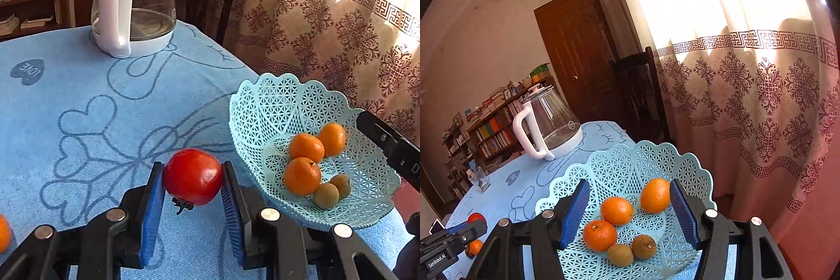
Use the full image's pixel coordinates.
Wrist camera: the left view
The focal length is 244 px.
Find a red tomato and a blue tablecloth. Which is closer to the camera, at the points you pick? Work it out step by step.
Red tomato: at (193, 176), depth ≈ 10.2 cm
Blue tablecloth: at (37, 130), depth ≈ 23.9 cm
Depths: 10.2 < 23.9
Closer: red tomato
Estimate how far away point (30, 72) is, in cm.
32.1
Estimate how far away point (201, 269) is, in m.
0.16
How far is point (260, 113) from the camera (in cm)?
28.8
